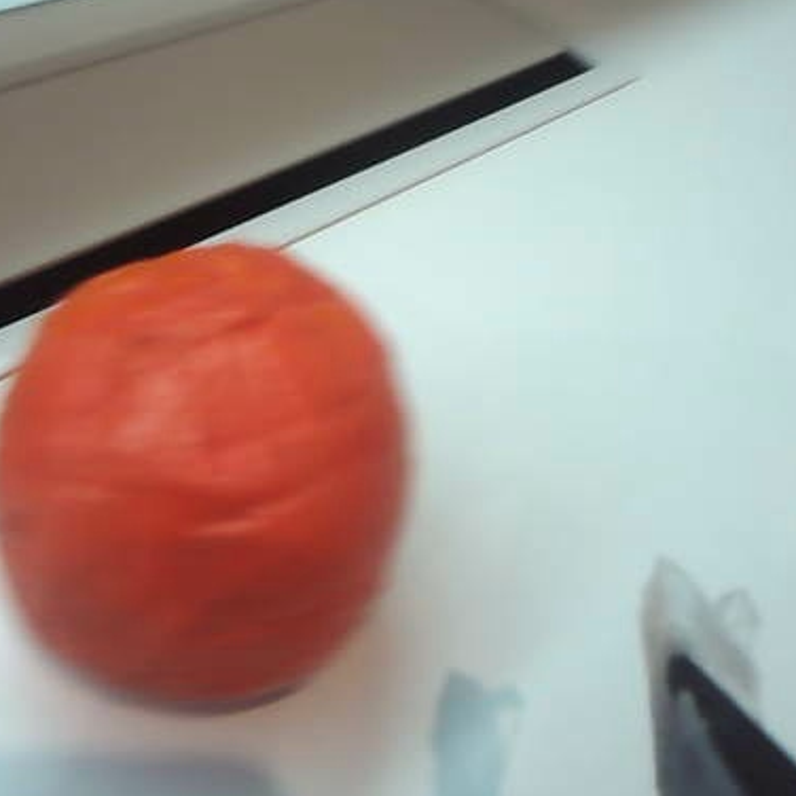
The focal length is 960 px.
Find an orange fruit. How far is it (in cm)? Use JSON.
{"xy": [200, 475], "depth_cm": 13.4}
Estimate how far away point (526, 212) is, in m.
0.291
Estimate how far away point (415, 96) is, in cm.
33.1
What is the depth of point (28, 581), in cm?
13.9
